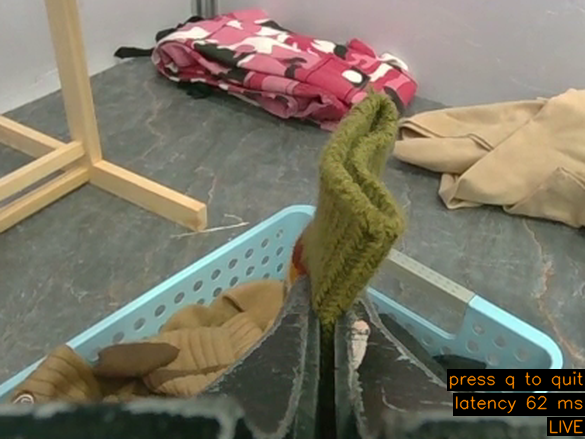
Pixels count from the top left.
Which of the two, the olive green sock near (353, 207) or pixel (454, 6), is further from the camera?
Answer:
pixel (454, 6)
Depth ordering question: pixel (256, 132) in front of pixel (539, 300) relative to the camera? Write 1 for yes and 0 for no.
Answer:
0
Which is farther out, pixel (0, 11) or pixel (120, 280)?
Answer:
pixel (0, 11)
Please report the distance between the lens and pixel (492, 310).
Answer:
36.4 centimeters
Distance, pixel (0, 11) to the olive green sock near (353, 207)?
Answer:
69.3 centimeters
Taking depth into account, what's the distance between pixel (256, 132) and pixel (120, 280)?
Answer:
26.1 centimeters
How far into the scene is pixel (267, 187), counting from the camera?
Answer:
60.2 centimeters
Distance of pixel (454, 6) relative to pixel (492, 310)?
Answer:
50.3 centimeters
